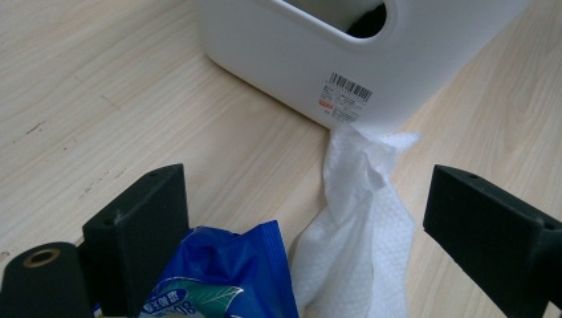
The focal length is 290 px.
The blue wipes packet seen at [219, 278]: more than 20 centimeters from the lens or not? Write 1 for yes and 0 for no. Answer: 0
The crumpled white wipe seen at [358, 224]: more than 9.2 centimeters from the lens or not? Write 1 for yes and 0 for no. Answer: 1
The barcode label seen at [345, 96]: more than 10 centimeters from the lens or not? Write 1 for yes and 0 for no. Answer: 1
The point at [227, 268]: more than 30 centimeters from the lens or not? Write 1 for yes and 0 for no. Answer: 0
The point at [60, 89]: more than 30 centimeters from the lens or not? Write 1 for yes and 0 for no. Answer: 0
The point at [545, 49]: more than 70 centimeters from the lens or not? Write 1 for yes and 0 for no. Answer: 0
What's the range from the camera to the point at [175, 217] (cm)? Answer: About 8.8 centimeters
